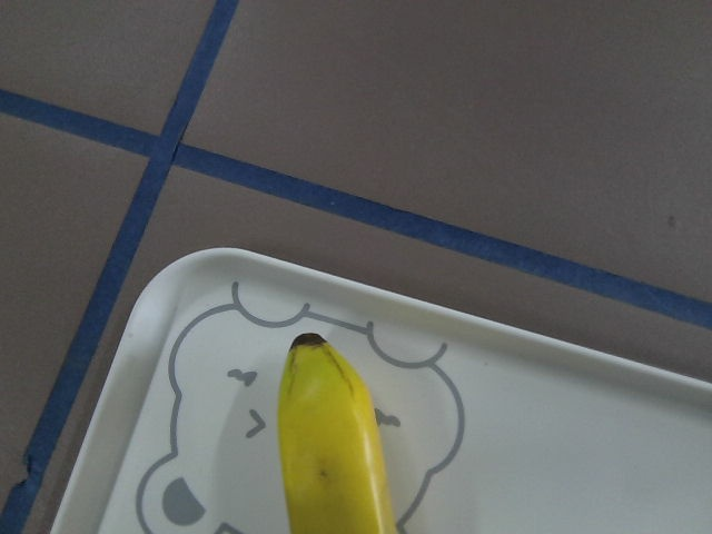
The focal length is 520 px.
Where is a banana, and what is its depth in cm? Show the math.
Position in the image: (337, 494)
Endpoints: (279, 444), (377, 429)
Span in pixels = sqrt((377 - 279)^2 + (444 - 429)^2) = 99 px
Real span ≈ 3.1 cm
Distance = focal length * real span / span in pixels = 520 * 3.1 / 99 = 16.3 cm
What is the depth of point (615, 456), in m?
0.187
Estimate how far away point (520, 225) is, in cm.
20.5
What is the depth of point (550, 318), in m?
0.198
